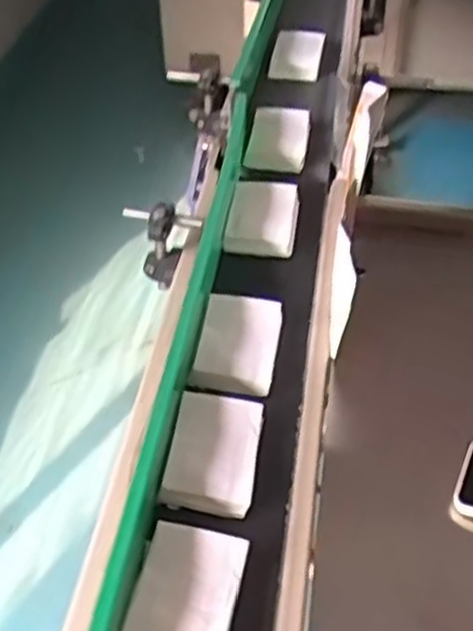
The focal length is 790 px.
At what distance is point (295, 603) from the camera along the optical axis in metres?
0.579

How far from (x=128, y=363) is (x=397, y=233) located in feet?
4.105

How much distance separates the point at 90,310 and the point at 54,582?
32.17 inches

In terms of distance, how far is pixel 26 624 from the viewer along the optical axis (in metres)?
1.521

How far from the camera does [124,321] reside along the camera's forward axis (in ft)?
6.837

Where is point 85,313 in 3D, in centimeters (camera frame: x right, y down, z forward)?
(-40.1, 0.0, 214.6)

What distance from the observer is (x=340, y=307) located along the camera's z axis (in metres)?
0.703

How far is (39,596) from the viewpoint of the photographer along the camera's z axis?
1521 mm

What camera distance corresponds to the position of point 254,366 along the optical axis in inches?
28.21

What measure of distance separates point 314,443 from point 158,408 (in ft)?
0.477

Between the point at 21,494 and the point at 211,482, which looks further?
the point at 21,494

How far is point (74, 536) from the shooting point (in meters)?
1.533

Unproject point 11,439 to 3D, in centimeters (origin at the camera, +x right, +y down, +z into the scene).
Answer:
(-57.7, 31.8, 202.8)

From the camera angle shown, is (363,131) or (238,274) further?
(238,274)

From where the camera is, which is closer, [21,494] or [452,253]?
[452,253]

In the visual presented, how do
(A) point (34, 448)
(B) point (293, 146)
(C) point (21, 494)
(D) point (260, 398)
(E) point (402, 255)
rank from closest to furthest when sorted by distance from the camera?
(D) point (260, 398) → (E) point (402, 255) → (B) point (293, 146) → (C) point (21, 494) → (A) point (34, 448)

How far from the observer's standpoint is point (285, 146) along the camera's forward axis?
1029 millimetres

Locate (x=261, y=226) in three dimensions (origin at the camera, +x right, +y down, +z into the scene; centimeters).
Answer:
(2.7, -9.3, 87.0)

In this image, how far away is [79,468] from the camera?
1.629m

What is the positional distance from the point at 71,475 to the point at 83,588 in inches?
41.91

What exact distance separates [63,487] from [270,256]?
90.8cm

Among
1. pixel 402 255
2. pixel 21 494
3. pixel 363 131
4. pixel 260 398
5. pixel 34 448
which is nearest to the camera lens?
pixel 260 398

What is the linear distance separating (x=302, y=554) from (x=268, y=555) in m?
0.032
